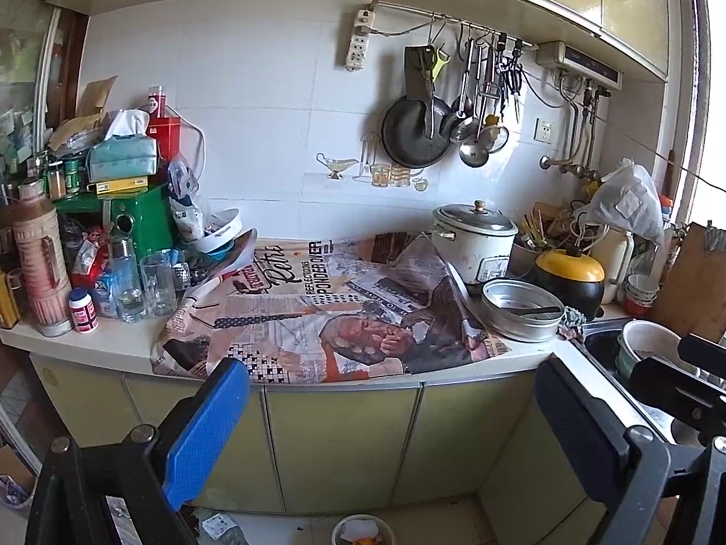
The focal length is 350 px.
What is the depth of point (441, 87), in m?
0.986
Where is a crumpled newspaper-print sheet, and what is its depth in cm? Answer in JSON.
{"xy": [335, 317], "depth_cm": 78.7}
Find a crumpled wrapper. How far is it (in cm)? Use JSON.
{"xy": [221, 535], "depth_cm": 74.4}
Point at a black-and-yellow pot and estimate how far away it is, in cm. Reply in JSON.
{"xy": [569, 272], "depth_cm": 89.7}
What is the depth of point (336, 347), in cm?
68.2
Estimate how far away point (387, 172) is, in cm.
108.1
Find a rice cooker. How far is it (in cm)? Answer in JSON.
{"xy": [473, 238], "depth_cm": 90.0}
